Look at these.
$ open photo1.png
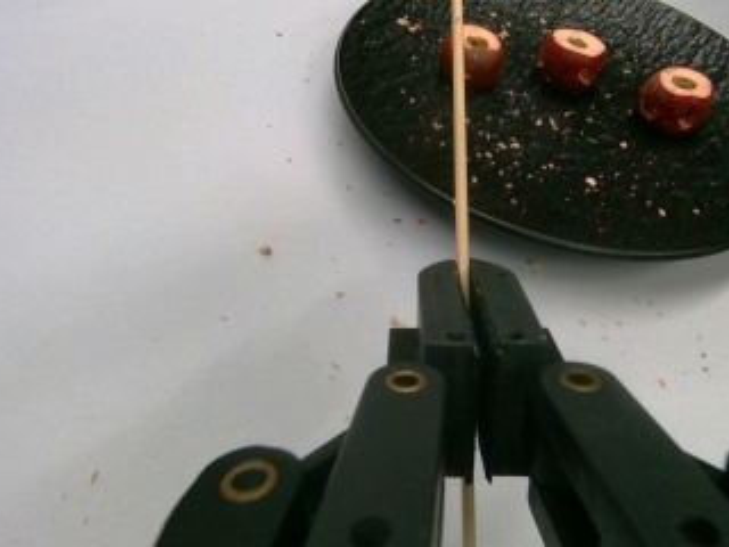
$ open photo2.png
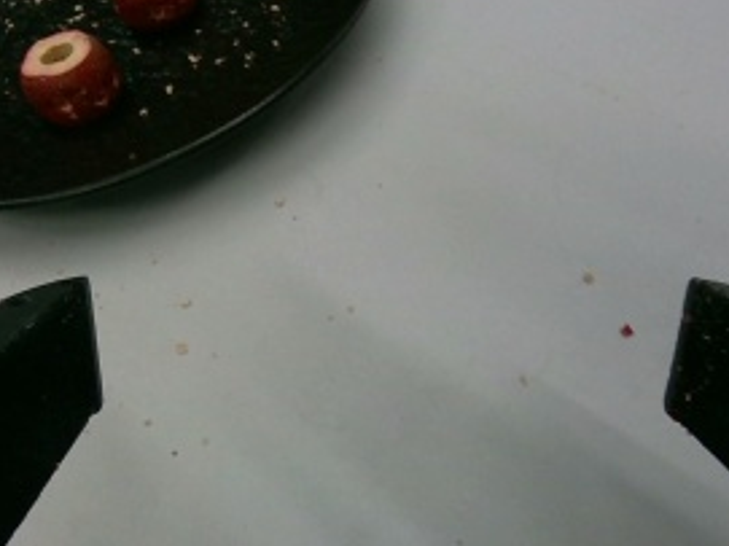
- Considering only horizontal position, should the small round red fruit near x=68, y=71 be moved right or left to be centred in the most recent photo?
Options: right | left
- right
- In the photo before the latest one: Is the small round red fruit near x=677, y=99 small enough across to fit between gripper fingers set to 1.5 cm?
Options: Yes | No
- No
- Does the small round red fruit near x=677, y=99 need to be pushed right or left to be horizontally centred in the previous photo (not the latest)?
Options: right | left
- left
